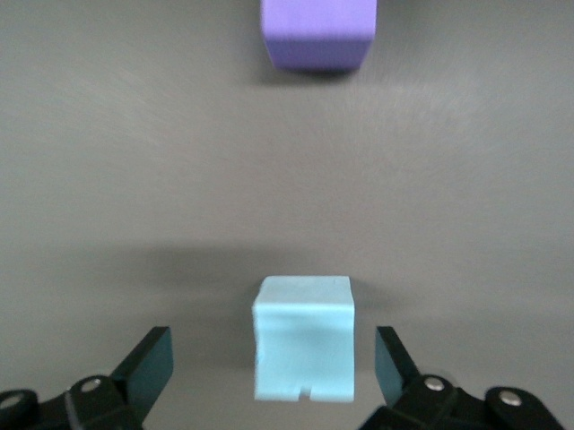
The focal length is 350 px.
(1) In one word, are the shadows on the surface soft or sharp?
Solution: Soft
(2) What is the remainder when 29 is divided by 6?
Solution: The remainder is 5.
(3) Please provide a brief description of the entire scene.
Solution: Two blocks rest on a plain grey surface, with a purple one at the top edge and a pale blue one nearer the bottom. The two dark fingers of a gripper are visible in the lower corners, on either side of the pale blue block.
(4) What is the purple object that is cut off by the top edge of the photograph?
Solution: It is a purple block.
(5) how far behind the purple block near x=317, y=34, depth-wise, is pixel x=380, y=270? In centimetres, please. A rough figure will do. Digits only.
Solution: 6
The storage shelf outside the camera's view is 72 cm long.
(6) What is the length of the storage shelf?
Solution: 72 cm
